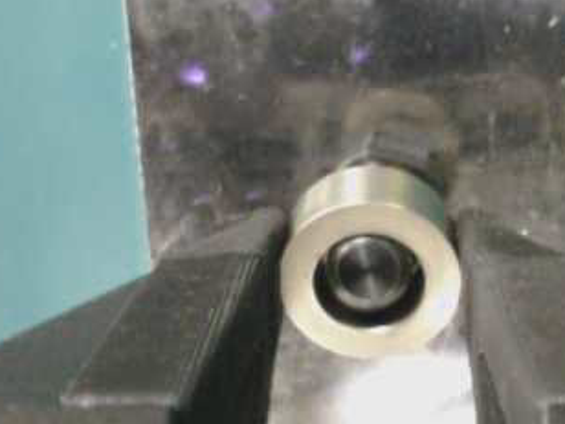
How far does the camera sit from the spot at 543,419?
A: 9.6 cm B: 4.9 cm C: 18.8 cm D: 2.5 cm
A

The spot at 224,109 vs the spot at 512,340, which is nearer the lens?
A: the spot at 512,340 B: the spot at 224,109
A

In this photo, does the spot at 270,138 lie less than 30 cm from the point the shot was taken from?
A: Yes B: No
A

